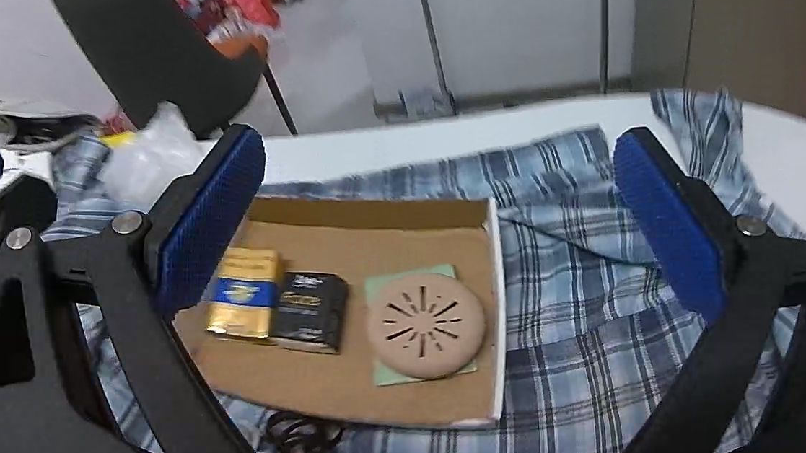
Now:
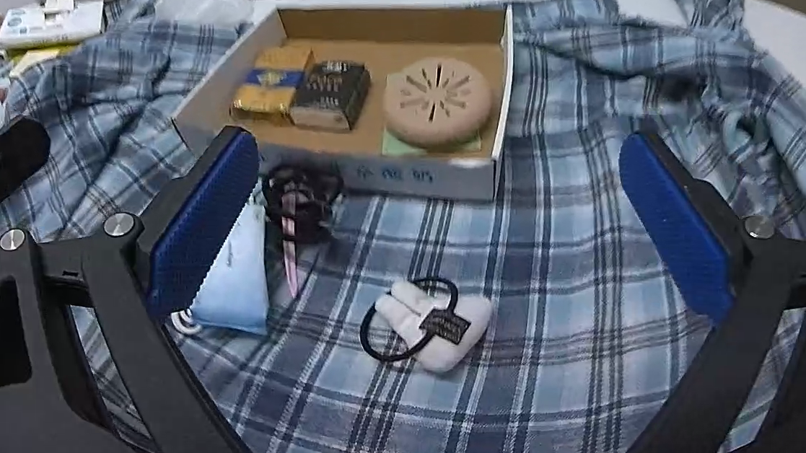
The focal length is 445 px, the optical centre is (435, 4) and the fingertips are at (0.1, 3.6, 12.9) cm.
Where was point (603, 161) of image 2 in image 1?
[604, 376]
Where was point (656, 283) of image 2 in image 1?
out of view
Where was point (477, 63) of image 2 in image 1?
[463, 269]
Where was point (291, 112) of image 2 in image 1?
[270, 339]
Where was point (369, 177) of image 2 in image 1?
[369, 420]
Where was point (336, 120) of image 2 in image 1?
[320, 348]
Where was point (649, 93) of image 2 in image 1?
[649, 283]
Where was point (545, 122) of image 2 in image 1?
[542, 330]
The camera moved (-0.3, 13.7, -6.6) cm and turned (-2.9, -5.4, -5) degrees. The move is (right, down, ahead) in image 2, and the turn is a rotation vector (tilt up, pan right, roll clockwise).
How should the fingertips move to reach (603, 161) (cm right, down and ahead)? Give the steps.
Same point in image 1: (604, 376)
Lens distortion: too large to triangulate
Estimated depth ≈ 26.2 cm
Right of the camera ≈ 11.0 cm
Down from the camera ≈ 10.2 cm
Offset = (right, down, depth) - fingertips = (11.0, 10.2, 26.2) - (0.1, 3.6, 12.9) = (10.9, 6.6, 13.3) cm
Between the fingers? no
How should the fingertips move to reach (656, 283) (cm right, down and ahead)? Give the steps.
Same point in image 1: out of view, so can't triangulate
Estimated depth ≈ 18.1 cm
Right of the camera ≈ 11.9 cm
Down from the camera ≈ 14.9 cm
Offset = (right, down, depth) - fingertips = (11.9, 14.9, 18.1) - (0.1, 3.6, 12.9) = (11.8, 11.3, 5.2) cm
Between the fingers? no
